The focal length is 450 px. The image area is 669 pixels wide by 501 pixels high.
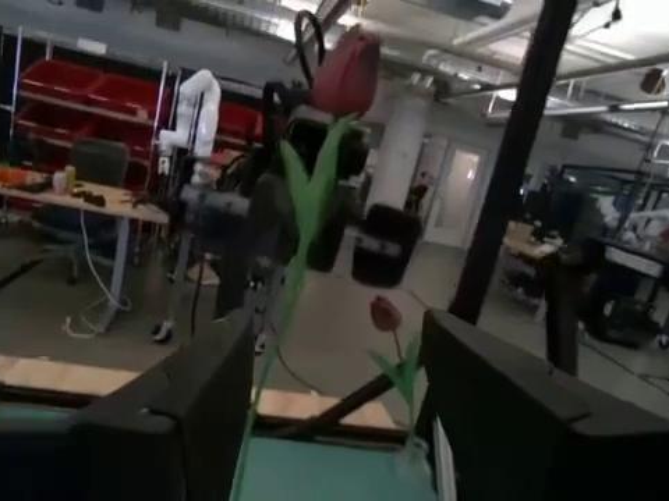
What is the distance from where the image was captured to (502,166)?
69.7 cm

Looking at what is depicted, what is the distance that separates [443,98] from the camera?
5424 mm

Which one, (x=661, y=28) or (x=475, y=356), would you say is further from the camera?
(x=661, y=28)

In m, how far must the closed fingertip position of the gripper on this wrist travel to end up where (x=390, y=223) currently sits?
0.233

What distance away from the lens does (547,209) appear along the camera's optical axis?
5.599 m

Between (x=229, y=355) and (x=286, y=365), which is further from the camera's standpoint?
(x=286, y=365)

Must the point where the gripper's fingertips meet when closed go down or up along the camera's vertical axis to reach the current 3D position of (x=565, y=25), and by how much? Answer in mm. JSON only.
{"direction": "up", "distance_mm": 333}

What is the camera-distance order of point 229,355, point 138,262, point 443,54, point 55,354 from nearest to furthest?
1. point 229,355
2. point 55,354
3. point 138,262
4. point 443,54

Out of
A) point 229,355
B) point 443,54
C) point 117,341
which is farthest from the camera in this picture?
point 443,54

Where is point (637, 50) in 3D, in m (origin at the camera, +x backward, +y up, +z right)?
(-4.404, 1.870, 2.825)

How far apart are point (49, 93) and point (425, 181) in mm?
3976

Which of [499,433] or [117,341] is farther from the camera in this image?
[117,341]

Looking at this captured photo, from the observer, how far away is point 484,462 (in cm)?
7.9

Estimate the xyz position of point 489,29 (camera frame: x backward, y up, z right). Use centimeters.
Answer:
(-449.4, 215.0, 150.4)

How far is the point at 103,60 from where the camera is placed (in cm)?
387.0

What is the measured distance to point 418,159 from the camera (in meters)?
5.454

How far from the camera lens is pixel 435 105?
5.416m

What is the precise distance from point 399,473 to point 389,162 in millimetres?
4974

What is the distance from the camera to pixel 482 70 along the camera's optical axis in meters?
5.357

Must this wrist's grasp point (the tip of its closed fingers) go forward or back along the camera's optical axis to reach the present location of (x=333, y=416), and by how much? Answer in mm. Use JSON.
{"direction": "forward", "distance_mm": 623}

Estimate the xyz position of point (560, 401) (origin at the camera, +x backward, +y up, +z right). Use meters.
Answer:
(-0.065, -0.021, 0.032)

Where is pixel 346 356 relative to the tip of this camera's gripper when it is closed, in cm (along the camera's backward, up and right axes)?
(-307.6, -73.0, 7.6)

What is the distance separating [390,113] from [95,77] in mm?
3176

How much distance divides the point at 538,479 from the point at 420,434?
77.8 cm

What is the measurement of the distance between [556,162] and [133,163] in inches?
186.34

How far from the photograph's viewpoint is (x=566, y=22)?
649 millimetres

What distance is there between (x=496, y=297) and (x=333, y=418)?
5326 millimetres
